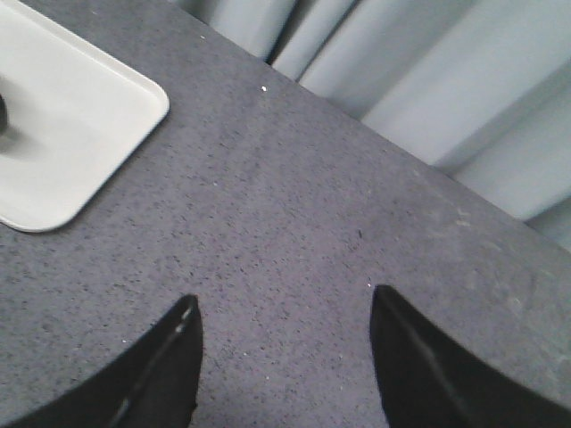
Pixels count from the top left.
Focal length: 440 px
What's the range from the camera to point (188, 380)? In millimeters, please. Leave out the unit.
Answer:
96
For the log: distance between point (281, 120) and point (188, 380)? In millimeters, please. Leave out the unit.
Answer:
489
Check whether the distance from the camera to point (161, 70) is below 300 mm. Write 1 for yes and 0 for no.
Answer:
0
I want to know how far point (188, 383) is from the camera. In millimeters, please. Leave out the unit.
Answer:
96
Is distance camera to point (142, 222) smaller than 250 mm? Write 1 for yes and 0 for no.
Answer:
0
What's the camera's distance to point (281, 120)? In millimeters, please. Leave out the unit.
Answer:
563
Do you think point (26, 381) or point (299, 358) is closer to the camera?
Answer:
point (26, 381)
